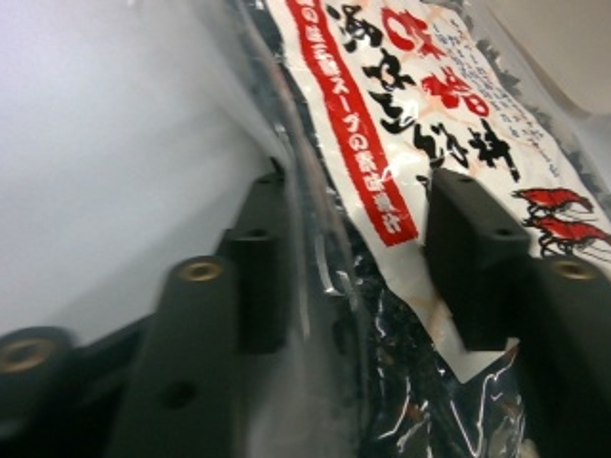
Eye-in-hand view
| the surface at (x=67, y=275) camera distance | 88 millimeters |
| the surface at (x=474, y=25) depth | 188 millimeters |
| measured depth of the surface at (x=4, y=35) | 106 millimeters |
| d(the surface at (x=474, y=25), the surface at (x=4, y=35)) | 180 millimeters |
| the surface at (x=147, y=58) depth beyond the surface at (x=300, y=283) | 25 millimeters |
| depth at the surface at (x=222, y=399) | 48 millimeters |
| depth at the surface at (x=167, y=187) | 103 millimeters |
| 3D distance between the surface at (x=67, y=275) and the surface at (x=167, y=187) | 29 millimeters |
